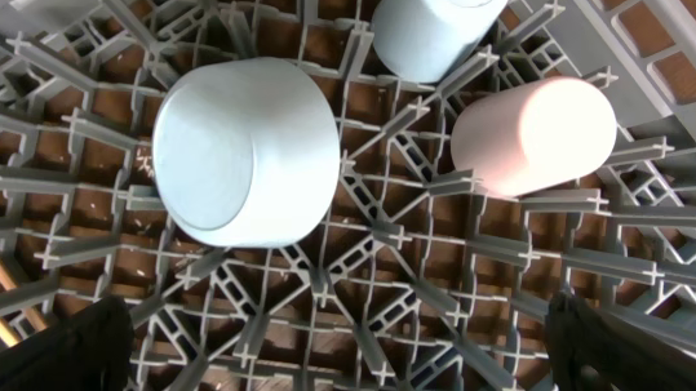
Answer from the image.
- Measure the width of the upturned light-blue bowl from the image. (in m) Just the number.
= 0.110
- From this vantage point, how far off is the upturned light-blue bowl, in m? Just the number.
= 0.205
